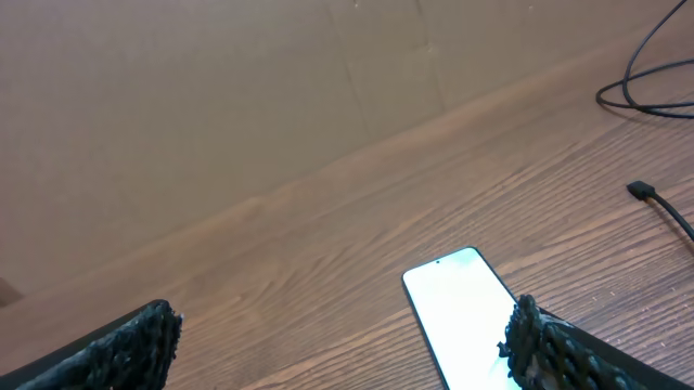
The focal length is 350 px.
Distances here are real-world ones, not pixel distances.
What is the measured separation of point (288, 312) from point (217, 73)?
0.388 meters

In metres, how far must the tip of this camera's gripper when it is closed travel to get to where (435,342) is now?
0.202

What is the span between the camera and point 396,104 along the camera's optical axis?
629 mm

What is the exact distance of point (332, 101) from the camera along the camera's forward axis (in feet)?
1.970

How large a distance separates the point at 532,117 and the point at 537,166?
5.44 inches

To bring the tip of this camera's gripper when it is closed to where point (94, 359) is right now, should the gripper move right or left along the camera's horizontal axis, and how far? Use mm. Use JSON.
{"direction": "left", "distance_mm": 48}

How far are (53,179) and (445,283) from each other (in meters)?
0.610

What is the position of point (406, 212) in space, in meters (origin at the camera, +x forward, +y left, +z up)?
(0.430, -0.071, -0.021)

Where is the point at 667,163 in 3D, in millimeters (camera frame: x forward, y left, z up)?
(346, -318, 33)

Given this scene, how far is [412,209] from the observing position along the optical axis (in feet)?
1.418

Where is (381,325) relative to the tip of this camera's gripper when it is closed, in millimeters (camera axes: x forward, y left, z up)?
(210, -30, -79)

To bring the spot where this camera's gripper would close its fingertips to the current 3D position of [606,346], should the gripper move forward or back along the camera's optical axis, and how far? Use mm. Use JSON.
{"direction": "back", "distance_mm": 26}

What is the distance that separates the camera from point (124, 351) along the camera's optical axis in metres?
0.075

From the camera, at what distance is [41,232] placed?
579mm

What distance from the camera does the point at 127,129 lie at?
0.547m

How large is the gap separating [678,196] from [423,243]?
22.8 cm

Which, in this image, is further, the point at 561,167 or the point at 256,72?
the point at 256,72

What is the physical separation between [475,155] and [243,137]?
369 mm

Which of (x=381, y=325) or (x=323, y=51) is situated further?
(x=323, y=51)

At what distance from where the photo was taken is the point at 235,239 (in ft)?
1.708

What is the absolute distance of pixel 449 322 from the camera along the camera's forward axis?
280mm

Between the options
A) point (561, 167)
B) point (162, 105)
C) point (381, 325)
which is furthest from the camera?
point (162, 105)

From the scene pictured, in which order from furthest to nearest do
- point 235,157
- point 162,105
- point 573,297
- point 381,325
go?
point 235,157, point 162,105, point 381,325, point 573,297

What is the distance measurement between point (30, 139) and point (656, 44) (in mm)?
1000

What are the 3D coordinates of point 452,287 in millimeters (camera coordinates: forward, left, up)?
(306, -91, -80)

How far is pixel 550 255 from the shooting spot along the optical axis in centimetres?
30.4

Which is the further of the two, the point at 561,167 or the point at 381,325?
the point at 561,167
